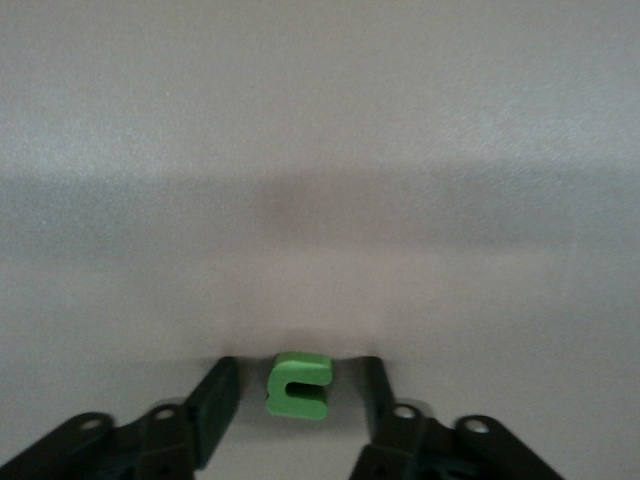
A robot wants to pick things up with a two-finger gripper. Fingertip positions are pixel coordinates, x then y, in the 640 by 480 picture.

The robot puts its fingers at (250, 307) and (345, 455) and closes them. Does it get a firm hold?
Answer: Yes

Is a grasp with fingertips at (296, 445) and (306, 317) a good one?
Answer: Yes

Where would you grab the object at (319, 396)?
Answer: [[225, 354], [371, 410]]

